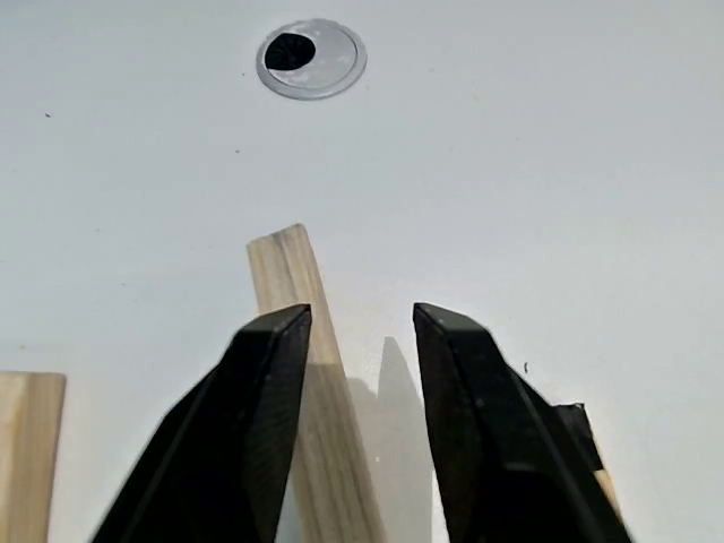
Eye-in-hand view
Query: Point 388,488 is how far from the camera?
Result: approx. 11.1 cm
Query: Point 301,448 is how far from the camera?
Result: approx. 11.4 cm
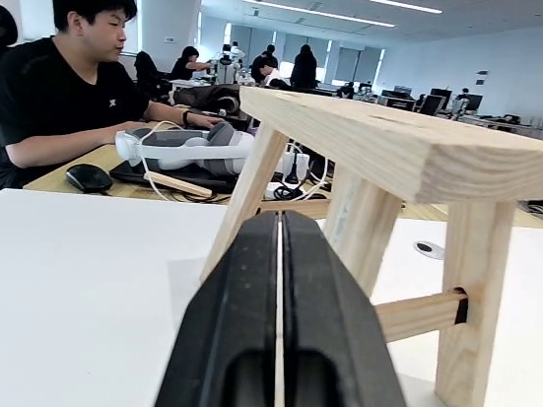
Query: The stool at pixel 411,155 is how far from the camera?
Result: approx. 10.9 cm
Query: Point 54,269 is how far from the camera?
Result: approx. 35.0 cm
